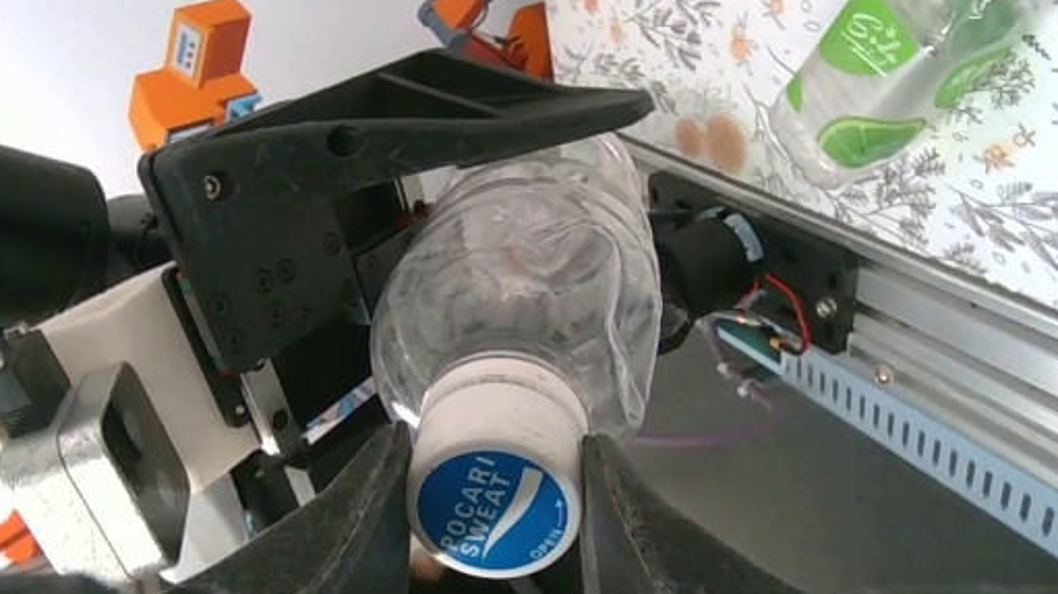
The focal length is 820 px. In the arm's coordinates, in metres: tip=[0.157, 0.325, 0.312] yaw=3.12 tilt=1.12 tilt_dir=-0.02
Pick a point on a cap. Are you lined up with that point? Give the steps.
Cap: at (495, 497)
Where the gripper would land, going straight down: right of the picture
Gap right in the picture ≈ 0.019 m, ignoring height (the point only appears left of the landing spot because of the viewpoint)
Gap up in the picture ≈ 0.016 m
Picture right, in the arm's axes = (cos(yaw), sin(yaw)) = (cos(3.12), sin(3.12)) = (-1.000, 0.022)
Picture up, in the arm's axes = (-sin(yaw), cos(yaw)) = (-0.022, -1.000)
Move = gap right * picture right + gap up * picture up = 0.019 * (-1.000, 0.022) + 0.016 * (-0.022, -1.000) = (-0.019, -0.016) m
Target = tip + move = (0.157, 0.325) + (-0.019, -0.016) = (0.138, 0.309) m
Distance to move = sqrt((-0.019)^2 + (-0.016)^2) = 0.025 m
Lined up (within 0.02 m)? 0.025 >= 0.02, so no
